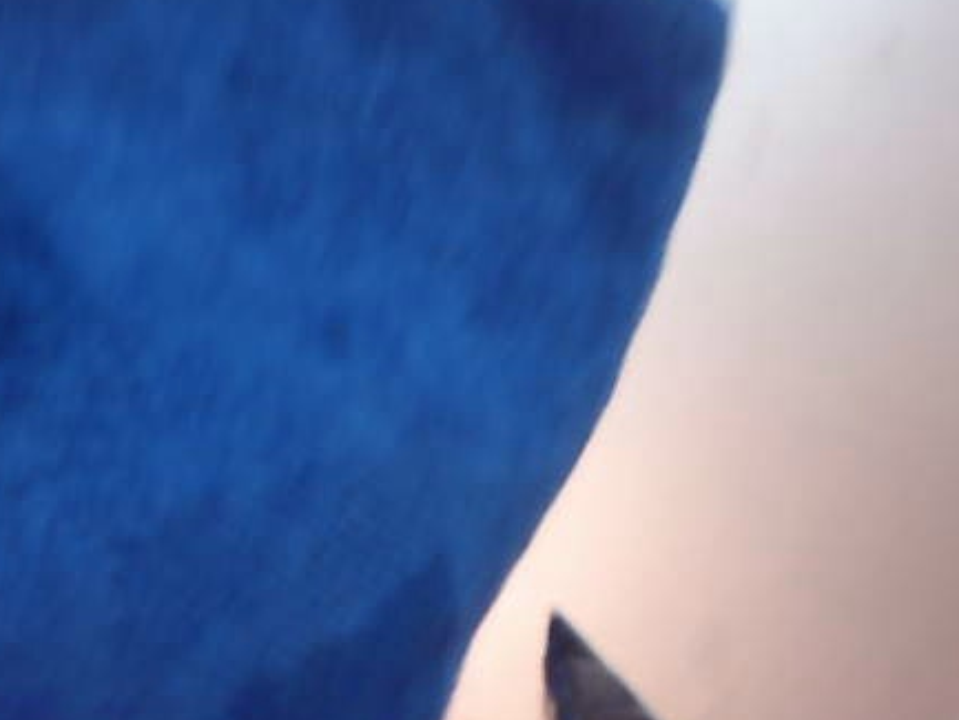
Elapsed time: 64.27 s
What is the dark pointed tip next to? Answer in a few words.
The large blue thing
How far apart sideways are the gripper tips and the spot located at 856,386, and in what direction? I need it in mm. No need to be exact.
About 97mm to the right.
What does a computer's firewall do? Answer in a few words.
Filters network traffic
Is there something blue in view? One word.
Yes
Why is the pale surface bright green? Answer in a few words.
It's not green; it's pinkish white.
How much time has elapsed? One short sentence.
The elapsed time is 64.27 s.
For this image, determine the depth of the spot located at 856,386. I need it in mm. No need to be exact.
Somewhere near 173mm.
